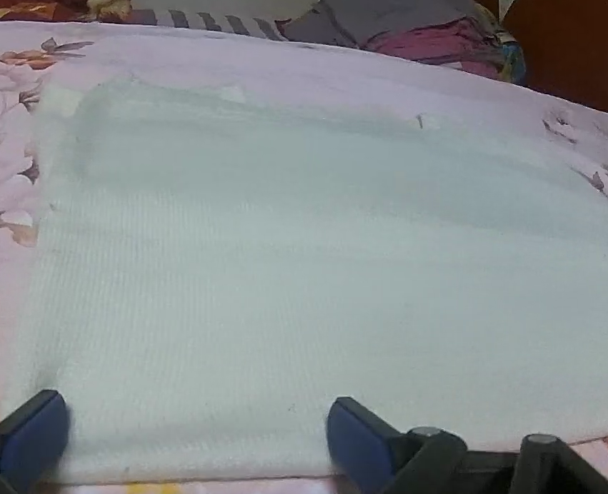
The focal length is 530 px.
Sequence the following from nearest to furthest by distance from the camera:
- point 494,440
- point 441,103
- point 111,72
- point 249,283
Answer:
1. point 494,440
2. point 249,283
3. point 111,72
4. point 441,103

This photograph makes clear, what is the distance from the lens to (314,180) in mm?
302

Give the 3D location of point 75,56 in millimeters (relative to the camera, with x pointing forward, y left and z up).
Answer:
(392, 182, 162)

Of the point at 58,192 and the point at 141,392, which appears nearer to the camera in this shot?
the point at 141,392

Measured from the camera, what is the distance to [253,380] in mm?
176

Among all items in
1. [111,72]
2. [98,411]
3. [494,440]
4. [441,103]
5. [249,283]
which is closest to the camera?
[98,411]

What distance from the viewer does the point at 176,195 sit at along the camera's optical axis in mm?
255

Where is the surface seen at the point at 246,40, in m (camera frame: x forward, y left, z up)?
(0.541, 0.054, 0.223)

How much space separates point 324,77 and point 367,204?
218 mm

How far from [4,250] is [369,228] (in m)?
0.18

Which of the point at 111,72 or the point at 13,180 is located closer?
the point at 13,180

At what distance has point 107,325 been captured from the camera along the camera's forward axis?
6.99 inches

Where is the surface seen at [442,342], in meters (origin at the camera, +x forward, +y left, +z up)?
(0.221, -0.060, -0.040)

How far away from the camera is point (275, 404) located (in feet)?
0.56

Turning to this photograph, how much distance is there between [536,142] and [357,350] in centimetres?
39.4

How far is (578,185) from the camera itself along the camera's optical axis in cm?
44.3

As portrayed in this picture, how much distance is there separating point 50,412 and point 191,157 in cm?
19.2

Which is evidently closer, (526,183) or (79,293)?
(79,293)

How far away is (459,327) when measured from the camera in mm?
232

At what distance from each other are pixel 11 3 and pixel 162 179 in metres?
1.33

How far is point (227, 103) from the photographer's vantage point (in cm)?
36.3

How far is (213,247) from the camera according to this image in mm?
230

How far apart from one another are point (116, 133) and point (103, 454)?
20.7 cm
